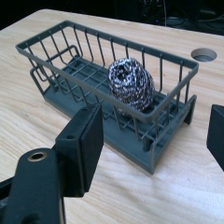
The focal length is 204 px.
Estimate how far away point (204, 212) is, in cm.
20.9
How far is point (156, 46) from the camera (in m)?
0.434
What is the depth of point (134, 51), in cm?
42.8
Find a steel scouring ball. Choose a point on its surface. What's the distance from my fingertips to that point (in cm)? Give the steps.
Where the fingertips would meet: pixel (155, 123), depth ≈ 11.2 cm
Steel scouring ball: pixel (132, 84), depth ≈ 21.1 cm
Forward = object depth - fingertip depth = 21.1 - 11.2 = 9.9 cm
Right of the fingertips ≈ -1.7 cm
Down from the fingertips ≈ -3.5 cm
Total distance = √(forward² + right² + down²) = √(9.9² + (-1.7)² + (-3.5)²) = 10.6 cm
